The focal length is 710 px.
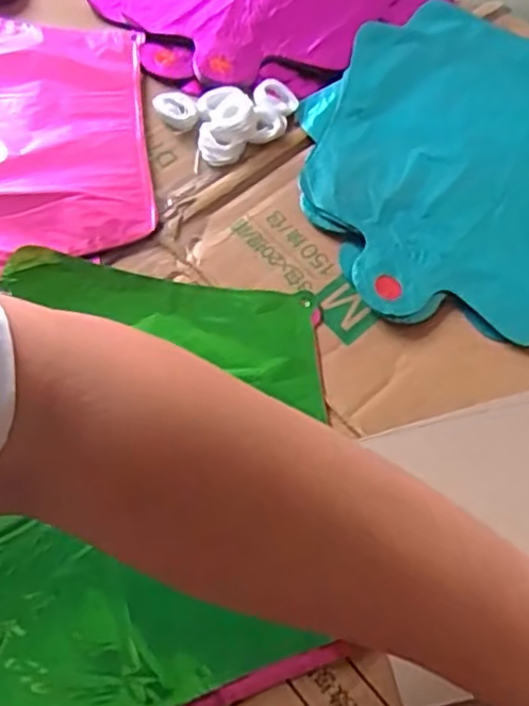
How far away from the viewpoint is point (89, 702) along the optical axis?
31.1cm

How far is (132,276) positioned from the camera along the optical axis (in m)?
0.39

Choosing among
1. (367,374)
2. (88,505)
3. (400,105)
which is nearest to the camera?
(88,505)

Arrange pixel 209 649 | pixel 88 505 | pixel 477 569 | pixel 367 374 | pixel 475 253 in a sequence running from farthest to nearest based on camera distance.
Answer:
1. pixel 475 253
2. pixel 367 374
3. pixel 209 649
4. pixel 477 569
5. pixel 88 505

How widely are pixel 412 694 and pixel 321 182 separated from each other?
26.8cm

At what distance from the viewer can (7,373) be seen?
0.633 feet

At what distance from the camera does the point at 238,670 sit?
32.3cm

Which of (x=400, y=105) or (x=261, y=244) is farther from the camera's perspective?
(x=400, y=105)

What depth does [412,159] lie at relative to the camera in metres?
0.45

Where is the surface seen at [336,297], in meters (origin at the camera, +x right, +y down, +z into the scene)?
(0.040, -0.032, 0.401)

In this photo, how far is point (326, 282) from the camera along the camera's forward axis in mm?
405

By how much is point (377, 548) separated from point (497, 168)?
11.87 inches

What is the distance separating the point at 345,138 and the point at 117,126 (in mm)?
144

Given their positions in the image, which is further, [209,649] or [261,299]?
[261,299]

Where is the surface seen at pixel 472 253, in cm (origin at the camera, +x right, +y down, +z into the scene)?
(11.9, -5.9, 42.0)

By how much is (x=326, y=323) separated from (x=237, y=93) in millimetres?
162

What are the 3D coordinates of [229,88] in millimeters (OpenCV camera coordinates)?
(-22, -169, 439)

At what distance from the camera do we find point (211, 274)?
0.40 meters

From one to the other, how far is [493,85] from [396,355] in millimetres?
230

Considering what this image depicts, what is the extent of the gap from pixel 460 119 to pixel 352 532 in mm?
327

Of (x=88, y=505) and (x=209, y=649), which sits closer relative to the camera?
(x=88, y=505)

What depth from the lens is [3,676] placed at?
0.31m

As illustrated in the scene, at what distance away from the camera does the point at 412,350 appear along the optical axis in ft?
1.29
